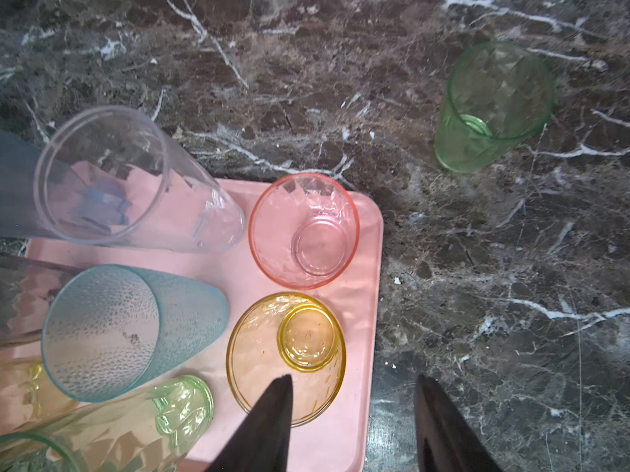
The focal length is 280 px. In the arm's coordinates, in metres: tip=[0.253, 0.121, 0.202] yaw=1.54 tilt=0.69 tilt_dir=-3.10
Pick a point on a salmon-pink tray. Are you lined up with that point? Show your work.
Salmon-pink tray: pixel (326, 442)
Spot straight below the gripper: (359, 332)
Offset right in the image ~ -0.033 m
Offset up in the image ~ -0.094 m
Image right, in the arm's axes = (cos(yaw), sin(yaw)) = (cos(1.54), sin(1.54)) = (0.031, 1.000)
Image up, in the arm's axes = (-sin(yaw), cos(yaw)) = (-1.000, 0.031)
Move = offset right * image right + offset up * image up = -0.033 * (0.031, 1.000) + (-0.094) * (-1.000, 0.031) = (0.093, -0.036) m
Goal = tip + move = (0.253, 0.121) + (0.093, -0.036) = (0.346, 0.085) m
Distance to move = sqrt(0.093**2 + (-0.036)**2) = 0.100 m
Lined up (within 0.02 m)? 0.100 >= 0.02, so no
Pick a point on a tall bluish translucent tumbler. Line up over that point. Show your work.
Tall bluish translucent tumbler: pixel (165, 313)
Spot straight below the gripper: (359, 332)
Offset right in the image ~ -0.123 m
Offset up in the image ~ 0.023 m
Image right, in the arm's axes = (cos(yaw), sin(yaw)) = (cos(1.54), sin(1.54)) = (0.031, 1.000)
Image up, in the arm's axes = (-sin(yaw), cos(yaw)) = (-1.000, 0.031)
Move = offset right * image right + offset up * image up = -0.123 * (0.031, 1.000) + 0.023 * (-1.000, 0.031) = (-0.027, -0.122) m
Goal = tip + move = (0.253, 0.121) + (-0.027, -0.122) = (0.226, -0.001) m
Distance to move = sqrt((-0.027)**2 + (-0.122)**2) = 0.125 m
Lined up before moving (within 0.02 m)? 0.125 >= 0.02, so no
